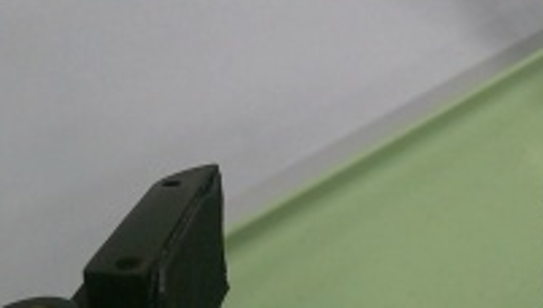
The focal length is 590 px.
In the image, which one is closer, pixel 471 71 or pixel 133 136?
pixel 133 136

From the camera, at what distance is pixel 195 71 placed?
8.27 inches

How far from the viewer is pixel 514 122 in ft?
0.730

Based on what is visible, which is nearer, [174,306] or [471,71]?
[174,306]

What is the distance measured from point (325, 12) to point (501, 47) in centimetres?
7.7

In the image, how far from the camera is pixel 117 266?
0.074 m

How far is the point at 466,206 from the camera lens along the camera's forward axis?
0.668 feet

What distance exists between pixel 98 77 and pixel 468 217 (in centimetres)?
13.5

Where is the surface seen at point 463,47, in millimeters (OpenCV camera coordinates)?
(79, -44, 238)

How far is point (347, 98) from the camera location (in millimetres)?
218

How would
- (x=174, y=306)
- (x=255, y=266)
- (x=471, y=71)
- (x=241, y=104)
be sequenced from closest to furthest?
(x=174, y=306), (x=255, y=266), (x=241, y=104), (x=471, y=71)

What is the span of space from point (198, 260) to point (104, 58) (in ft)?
0.441

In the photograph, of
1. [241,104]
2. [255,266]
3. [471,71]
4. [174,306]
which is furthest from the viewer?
[471,71]

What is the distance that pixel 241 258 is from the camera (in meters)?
0.180

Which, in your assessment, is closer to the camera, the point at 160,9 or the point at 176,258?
the point at 176,258

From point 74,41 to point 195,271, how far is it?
0.142 metres

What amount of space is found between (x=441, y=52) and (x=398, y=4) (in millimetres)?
27

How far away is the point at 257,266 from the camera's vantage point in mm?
180

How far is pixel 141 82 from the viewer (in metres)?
0.205

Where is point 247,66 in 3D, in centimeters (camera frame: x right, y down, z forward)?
(-0.8, -3.1, 21.5)

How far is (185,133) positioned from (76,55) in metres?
0.044

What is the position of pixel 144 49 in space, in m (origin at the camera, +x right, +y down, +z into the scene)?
(-0.043, -0.035, 0.210)

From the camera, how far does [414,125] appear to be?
20.2cm
